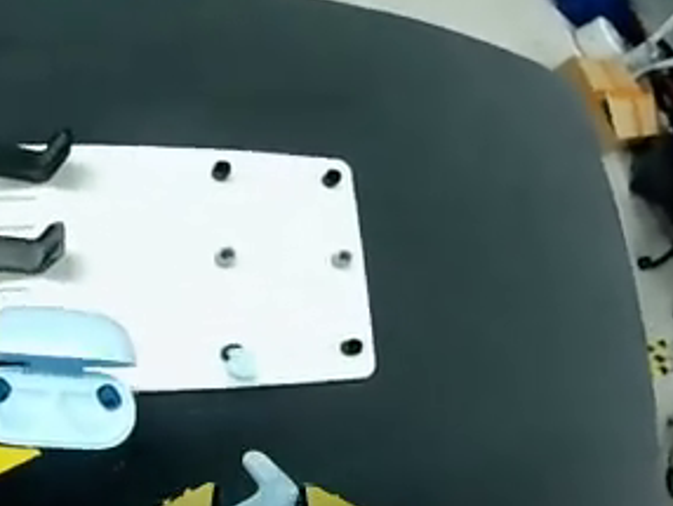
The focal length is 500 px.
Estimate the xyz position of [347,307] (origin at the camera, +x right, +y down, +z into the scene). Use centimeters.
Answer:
(0.7, 3.6, 33.4)

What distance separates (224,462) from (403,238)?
0.688ft

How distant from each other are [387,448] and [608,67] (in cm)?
221.8

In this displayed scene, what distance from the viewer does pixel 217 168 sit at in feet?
1.05

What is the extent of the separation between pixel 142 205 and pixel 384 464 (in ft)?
0.78

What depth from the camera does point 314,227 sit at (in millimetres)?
342

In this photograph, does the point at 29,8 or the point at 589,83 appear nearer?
the point at 29,8

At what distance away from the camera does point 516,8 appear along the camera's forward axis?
207.1cm

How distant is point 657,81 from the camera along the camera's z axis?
2.07 meters

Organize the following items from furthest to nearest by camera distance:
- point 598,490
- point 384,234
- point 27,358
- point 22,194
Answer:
point 598,490, point 384,234, point 22,194, point 27,358

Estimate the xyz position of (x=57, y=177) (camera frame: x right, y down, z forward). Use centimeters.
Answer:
(-17.4, -5.2, 27.7)

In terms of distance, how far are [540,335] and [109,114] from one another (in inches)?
15.52

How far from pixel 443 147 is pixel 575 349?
228mm

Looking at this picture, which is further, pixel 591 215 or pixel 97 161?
pixel 591 215

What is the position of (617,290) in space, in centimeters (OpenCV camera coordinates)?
(31.9, 3.4, 49.5)

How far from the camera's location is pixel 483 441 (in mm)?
361

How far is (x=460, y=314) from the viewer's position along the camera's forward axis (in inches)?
15.08

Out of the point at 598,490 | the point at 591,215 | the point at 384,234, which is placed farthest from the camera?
the point at 591,215

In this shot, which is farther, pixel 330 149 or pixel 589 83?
pixel 589 83

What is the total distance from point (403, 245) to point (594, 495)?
0.32 meters

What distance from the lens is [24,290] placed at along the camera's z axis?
249mm

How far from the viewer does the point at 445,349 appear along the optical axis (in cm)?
36.8

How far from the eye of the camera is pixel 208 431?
0.28 meters
